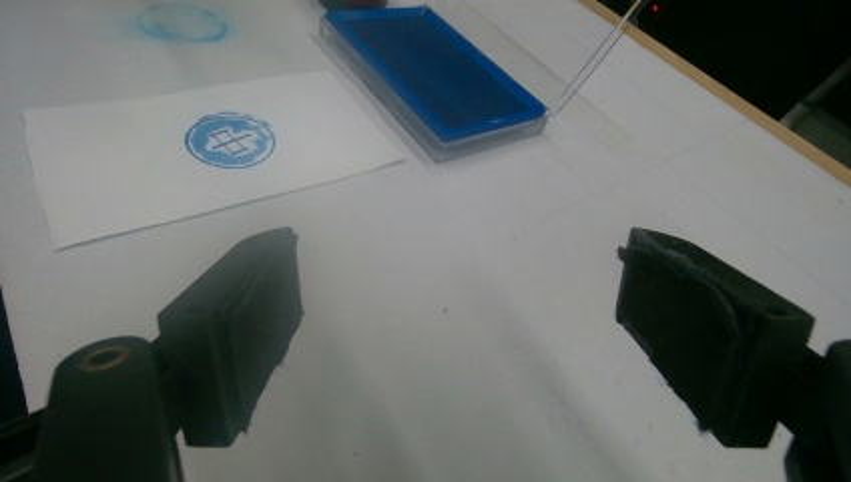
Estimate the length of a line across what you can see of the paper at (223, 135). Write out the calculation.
Actual size: about 14.7 cm
Opposite edges: (37, 181), (355, 104)
Size in pixels = sqrt((355 - 37)^2 + (181 - 104)^2) = 327 px
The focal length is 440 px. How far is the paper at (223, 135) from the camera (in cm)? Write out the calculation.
Depth = focal length * actual size / size in pixels = 440 * 14.7 / 327 = 19.8 cm
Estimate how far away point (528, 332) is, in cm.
18.1
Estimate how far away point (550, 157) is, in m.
0.265
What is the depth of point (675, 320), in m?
0.078
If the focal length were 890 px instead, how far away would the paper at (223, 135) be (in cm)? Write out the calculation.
Depth = focal length * actual size / size in pixels = 890 * 14.7 / 327 = 40.0 cm
